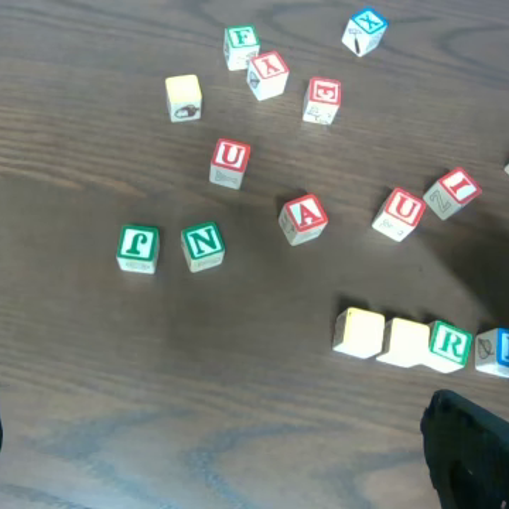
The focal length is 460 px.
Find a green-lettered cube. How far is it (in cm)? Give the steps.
Pixel: (140, 239)
Edge pixels: (135, 272), (141, 227)
Apparent span = √((141 - 135)² + (272 - 227)²) = 45 px
True span ≈ 3.8 cm
Depth = focal length · true span / apparent span = 460 · 3.8 / 45 = 38.8 cm
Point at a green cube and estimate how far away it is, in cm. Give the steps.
Pixel: (451, 340)
Edge pixels: (446, 372), (451, 326)
Apparent span = √((451 - 446)² + (372 - 326)²) = 46 px
True span ≈ 3.7 cm
Depth = focal length · true span / apparent span = 460 · 3.7 / 46 = 37.0 cm
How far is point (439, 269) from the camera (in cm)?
41.1
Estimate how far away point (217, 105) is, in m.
0.47
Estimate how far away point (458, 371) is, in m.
0.38
